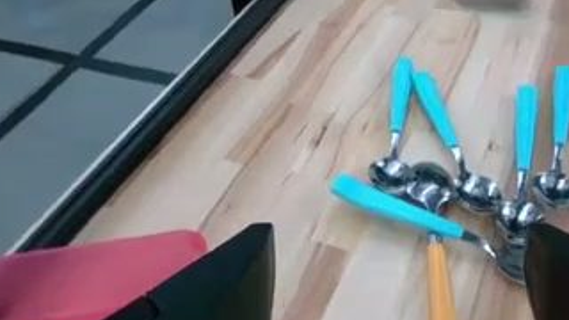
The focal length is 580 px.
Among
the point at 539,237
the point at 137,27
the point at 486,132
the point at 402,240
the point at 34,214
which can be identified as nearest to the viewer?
the point at 539,237

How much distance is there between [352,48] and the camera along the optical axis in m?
0.641

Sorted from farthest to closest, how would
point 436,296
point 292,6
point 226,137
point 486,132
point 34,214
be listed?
point 34,214 > point 292,6 > point 226,137 > point 486,132 > point 436,296

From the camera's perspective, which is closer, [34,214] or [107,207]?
[107,207]

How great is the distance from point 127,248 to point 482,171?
293mm

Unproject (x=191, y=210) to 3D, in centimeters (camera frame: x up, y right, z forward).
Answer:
(-4.3, -7.8, 50.6)

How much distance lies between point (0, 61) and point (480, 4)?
7.042ft

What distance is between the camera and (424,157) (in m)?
0.508

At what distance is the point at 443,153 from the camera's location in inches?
19.94

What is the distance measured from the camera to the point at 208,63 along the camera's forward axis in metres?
0.636

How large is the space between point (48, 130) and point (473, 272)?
183.7cm

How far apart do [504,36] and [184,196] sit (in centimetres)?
38.5

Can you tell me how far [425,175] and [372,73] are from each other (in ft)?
0.546

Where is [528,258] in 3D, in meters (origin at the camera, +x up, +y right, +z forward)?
(-0.018, 0.045, 0.101)

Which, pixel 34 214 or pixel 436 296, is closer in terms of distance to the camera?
pixel 436 296

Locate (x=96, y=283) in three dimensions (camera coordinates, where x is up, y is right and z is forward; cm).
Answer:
(-8.8, -13.2, 43.0)

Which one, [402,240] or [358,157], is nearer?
[402,240]

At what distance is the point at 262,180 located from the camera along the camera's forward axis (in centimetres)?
51.8

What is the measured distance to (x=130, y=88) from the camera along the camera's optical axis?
2.096 meters

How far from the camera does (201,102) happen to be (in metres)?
0.610

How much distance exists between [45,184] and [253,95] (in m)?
1.395

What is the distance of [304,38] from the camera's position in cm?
66.8

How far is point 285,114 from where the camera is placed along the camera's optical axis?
57.7cm
